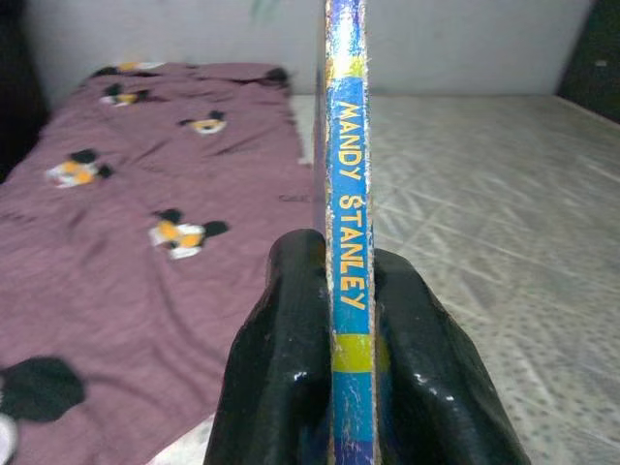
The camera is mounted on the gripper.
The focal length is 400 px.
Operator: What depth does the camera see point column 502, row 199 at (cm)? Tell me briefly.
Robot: Estimated at 86.2 cm.
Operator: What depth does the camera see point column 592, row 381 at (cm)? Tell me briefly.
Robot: Estimated at 49.6 cm.
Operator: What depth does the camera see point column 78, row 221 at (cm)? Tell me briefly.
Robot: Estimated at 66.6 cm.
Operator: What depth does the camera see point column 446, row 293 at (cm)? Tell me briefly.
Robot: Estimated at 61.1 cm.
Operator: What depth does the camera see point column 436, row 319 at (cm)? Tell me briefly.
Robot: Estimated at 6.5 cm.
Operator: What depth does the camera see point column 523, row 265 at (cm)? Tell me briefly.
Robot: Estimated at 67.9 cm.
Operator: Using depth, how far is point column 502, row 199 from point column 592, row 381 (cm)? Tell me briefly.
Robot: Around 45.3 cm.
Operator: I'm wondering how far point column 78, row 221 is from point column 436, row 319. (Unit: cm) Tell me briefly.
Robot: Close to 73.5 cm.
